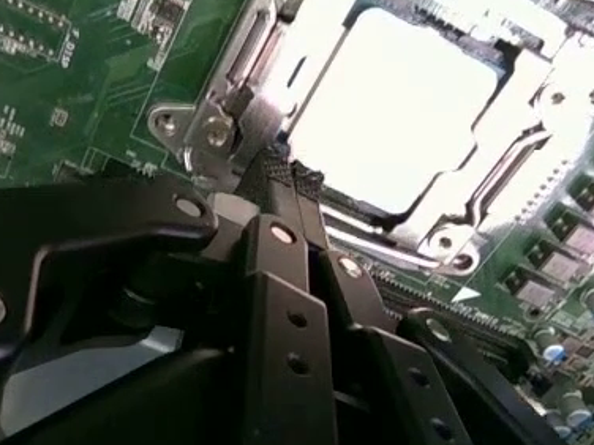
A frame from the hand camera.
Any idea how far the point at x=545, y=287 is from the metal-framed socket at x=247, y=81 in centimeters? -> 10 cm
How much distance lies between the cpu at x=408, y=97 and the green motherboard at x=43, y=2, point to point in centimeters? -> 9 cm
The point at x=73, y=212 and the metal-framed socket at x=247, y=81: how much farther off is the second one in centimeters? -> 6 cm
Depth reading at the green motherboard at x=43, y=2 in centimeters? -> 14 cm
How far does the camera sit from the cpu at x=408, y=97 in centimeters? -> 15 cm
